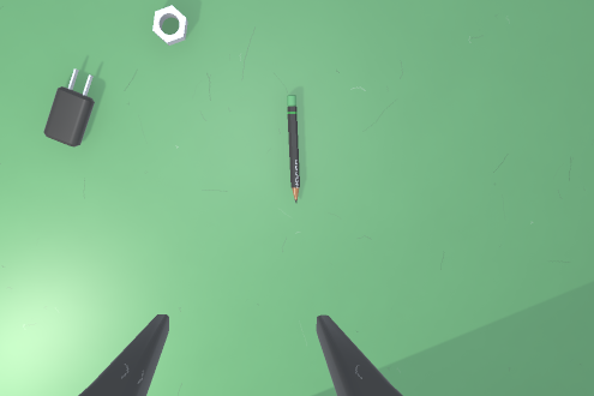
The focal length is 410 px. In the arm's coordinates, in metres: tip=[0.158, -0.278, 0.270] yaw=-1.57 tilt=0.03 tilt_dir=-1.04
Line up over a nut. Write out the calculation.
Nut: at (160, 21)
Where the gripper would land: (238, 205)
Gap right in the image ≈ -0.066 m
Gap up in the image ≈ 0.159 m
Image right, in the arm's axes = (cos(yaw), sin(yaw)) = (cos(-1.57), sin(-1.57)) = (0.001, -1.000)
Image up, in the arm's axes = (-sin(yaw), cos(yaw)) = (1.000, 0.001)
Move = gap right × image right + gap up × image up = -0.066 × (0.001, -1.000) + 0.159 × (1.000, 0.001) = (0.159, 0.066) m
New position = tip + move = (0.158, -0.278) + (0.159, 0.066) = (0.317, -0.212) m
Distance to move = √(0.159² + 0.066²) = 0.172 m
Lined up before the move (within 0.02 m)? 0.172 ≥ 0.02, so no
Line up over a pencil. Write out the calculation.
Pencil: at (293, 144)
Where the gripper would land: (238, 205)
Gap right in the image ≈ 0.049 m
Gap up in the image ≈ 0.058 m
Image right, in the arm's axes = (cos(yaw), sin(yaw)) = (cos(-1.57), sin(-1.57)) = (0.001, -1.000)
Image up, in the arm's axes = (-sin(yaw), cos(yaw)) = (1.000, 0.001)
Move = gap right × image right + gap up × image up = 0.049 × (0.001, -1.000) + 0.058 × (1.000, 0.001) = (0.058, -0.049) m
New position = tip + move = (0.158, -0.278) + (0.058, -0.049) = (0.216, -0.327) m
Distance to move = √(0.058² + (-0.049)²) = 0.076 m
Lined up before the move (within 0.02 m)? 0.076 ≥ 0.02, so no
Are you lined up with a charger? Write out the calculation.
Charger: at (70, 114)
Where the gripper would land: (238, 205)
Gap right in the image ≈ -0.143 m
Gap up in the image ≈ 0.081 m
Image right, in the arm's axes = (cos(yaw), sin(yaw)) = (cos(-1.57), sin(-1.57)) = (0.001, -1.000)
Image up, in the arm's axes = (-sin(yaw), cos(yaw)) = (1.000, 0.001)
Move = gap right × image right + gap up × image up = -0.143 × (0.001, -1.000) + 0.081 × (1.000, 0.001) = (0.081, 0.143) m
New position = tip + move = (0.158, -0.278) + (0.081, 0.143) = (0.239, -0.135) m
Distance to move = √(0.081² + 0.143²) = 0.164 m
Lined up (within 0.02 m)? 0.164 ≥ 0.02, so no
